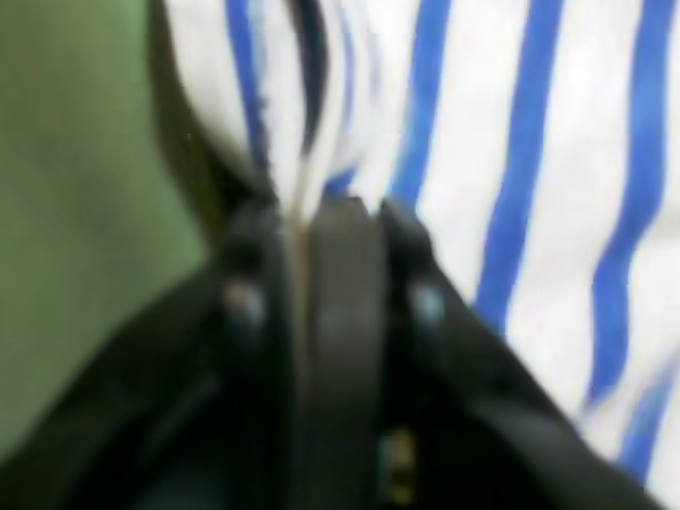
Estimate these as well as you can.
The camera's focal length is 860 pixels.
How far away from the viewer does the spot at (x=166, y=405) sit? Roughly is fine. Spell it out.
eight centimetres
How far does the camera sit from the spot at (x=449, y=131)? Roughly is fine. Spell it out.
thirteen centimetres
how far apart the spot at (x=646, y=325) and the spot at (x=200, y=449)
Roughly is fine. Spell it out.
eight centimetres
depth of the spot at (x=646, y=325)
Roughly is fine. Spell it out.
fourteen centimetres
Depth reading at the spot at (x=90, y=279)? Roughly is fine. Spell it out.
fourteen centimetres
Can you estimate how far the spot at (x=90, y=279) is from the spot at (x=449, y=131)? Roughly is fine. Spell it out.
six centimetres
